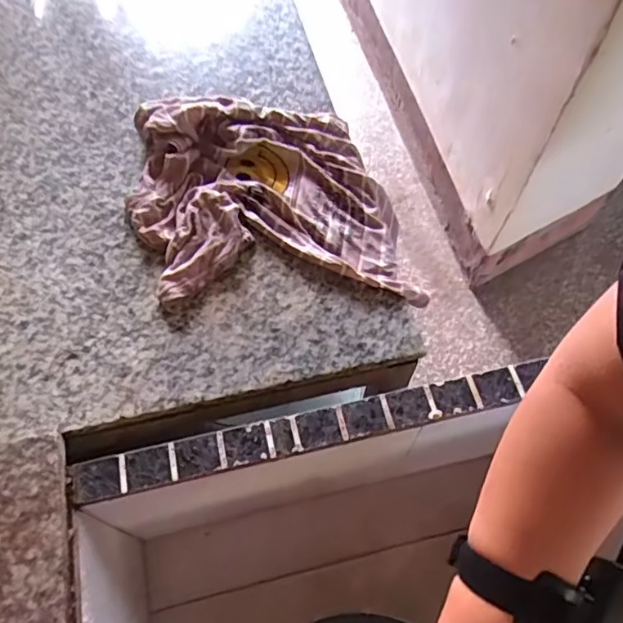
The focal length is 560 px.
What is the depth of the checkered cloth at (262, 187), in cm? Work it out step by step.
Endpoints: (126, 215), (396, 215)
Actual size ≈ 27.2 cm
Apparent size = 396 − 126 = 270 px
Depth = focal length × actual size / apparent size = 560 × 27.2 / 270 = 56.4 cm
